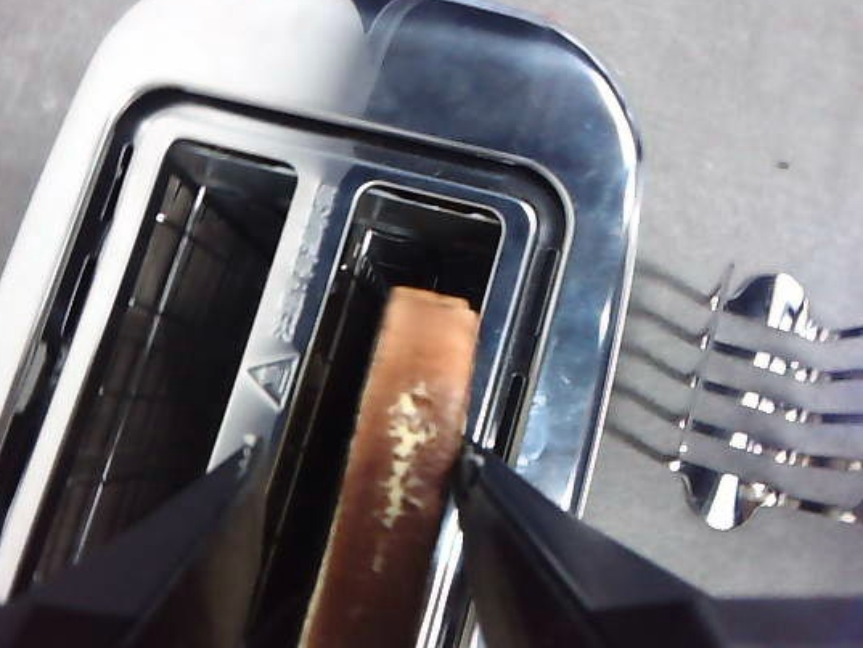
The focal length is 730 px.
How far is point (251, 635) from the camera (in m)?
0.18
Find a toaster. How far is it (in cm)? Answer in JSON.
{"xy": [302, 41], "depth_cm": 19.2}
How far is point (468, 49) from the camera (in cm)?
18.5
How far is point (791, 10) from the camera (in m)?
0.36
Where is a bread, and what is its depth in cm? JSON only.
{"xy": [397, 460], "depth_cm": 12.3}
